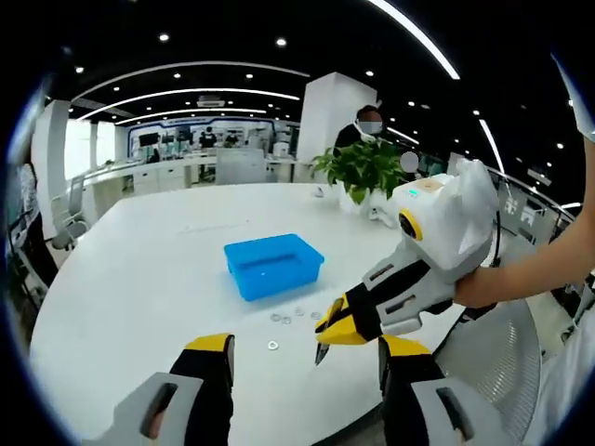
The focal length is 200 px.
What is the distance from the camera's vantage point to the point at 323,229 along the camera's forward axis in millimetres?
622

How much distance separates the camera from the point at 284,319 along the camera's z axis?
291mm

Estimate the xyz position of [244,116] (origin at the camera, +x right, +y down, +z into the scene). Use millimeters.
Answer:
(-1580, -3070, 4025)

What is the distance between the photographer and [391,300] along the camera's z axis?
143mm

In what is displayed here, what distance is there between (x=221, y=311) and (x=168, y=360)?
0.407 feet

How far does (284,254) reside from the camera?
44.2cm

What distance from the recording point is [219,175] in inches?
56.21

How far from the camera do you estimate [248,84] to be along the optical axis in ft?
9.647

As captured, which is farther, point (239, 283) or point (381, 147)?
point (381, 147)

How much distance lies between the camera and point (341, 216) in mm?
757

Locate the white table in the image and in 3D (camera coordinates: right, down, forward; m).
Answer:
(139,279), at (-0.350, 0.082, 0.294)

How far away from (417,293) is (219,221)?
58.8 cm

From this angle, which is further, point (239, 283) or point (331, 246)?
point (331, 246)

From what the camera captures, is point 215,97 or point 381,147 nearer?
point 381,147

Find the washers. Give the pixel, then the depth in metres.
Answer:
(272, 346), 0.244 metres

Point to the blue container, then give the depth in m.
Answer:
[274,265], 0.411 m

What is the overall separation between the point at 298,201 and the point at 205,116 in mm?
4622

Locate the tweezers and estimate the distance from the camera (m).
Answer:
(319, 354), 0.191 m

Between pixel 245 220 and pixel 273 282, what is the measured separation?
342 mm

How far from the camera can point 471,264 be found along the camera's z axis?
0.319ft

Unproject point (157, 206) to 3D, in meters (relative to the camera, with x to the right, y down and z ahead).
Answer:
(-0.634, -0.140, 0.648)
